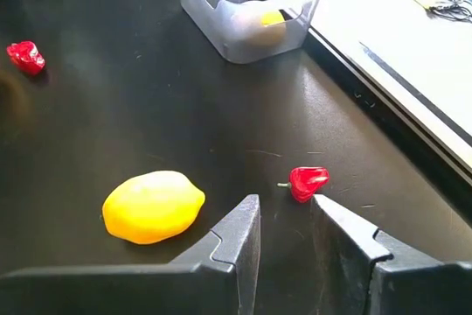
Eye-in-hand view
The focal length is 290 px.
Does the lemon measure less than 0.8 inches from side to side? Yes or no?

no

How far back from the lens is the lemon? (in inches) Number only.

7.6

